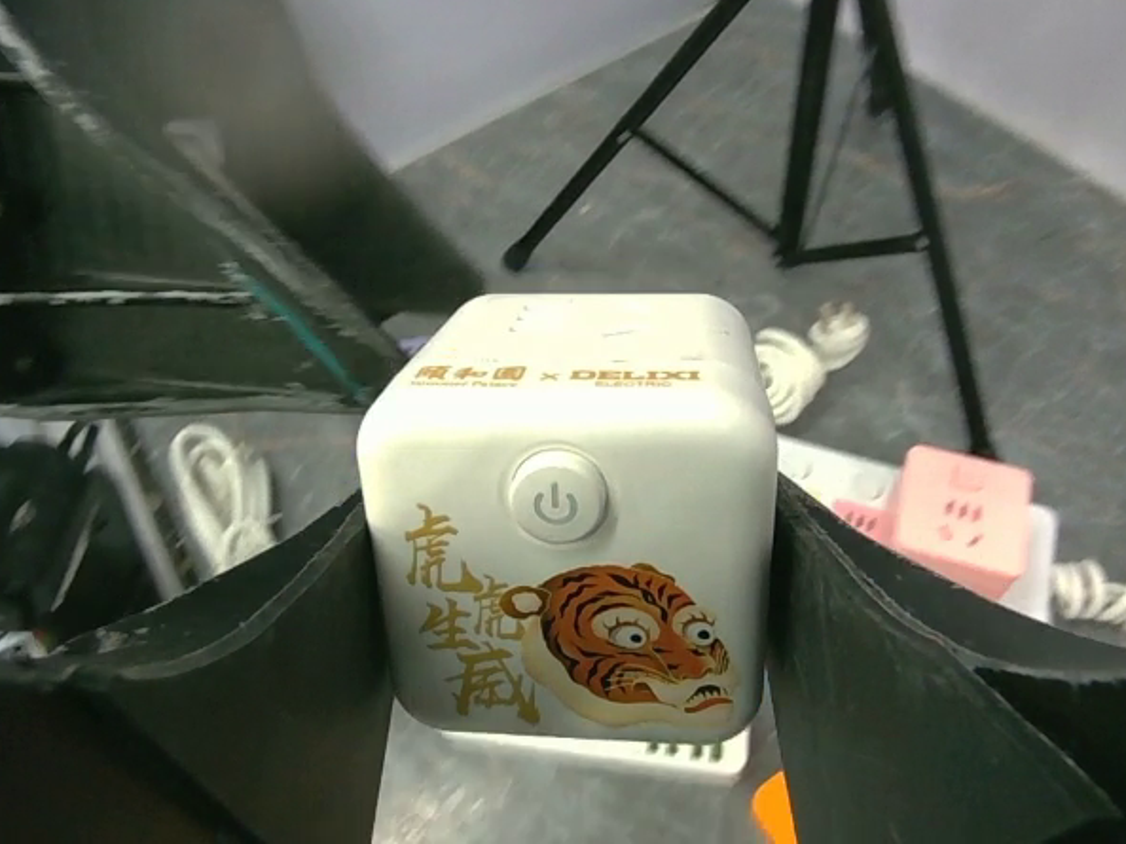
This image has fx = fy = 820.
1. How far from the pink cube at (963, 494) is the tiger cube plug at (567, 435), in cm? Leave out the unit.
35.6
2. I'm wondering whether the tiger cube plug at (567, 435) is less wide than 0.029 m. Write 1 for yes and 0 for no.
0
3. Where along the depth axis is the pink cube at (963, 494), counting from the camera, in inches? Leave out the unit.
15.9
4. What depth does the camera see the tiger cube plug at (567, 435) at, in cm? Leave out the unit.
10.4
